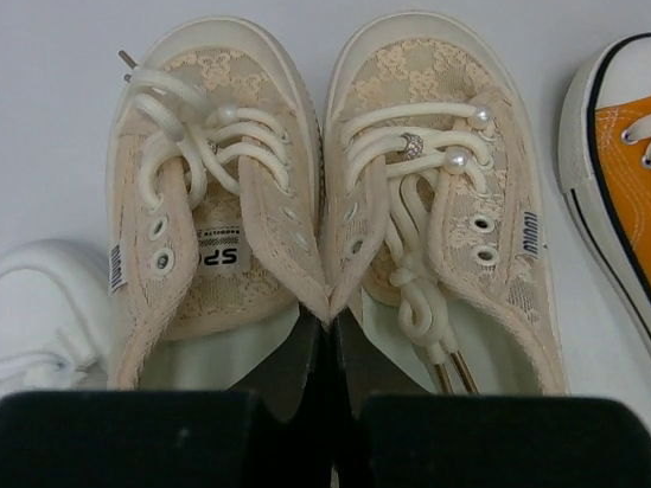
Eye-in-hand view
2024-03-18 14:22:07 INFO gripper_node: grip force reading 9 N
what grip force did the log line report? the log reported a grip force of 9 N.
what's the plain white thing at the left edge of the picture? it's a white shoe, only partly in view.
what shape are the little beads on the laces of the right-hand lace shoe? they're round, like small pearls.
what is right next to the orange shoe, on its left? a beige lace-patterned shoe
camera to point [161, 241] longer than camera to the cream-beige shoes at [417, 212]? No.
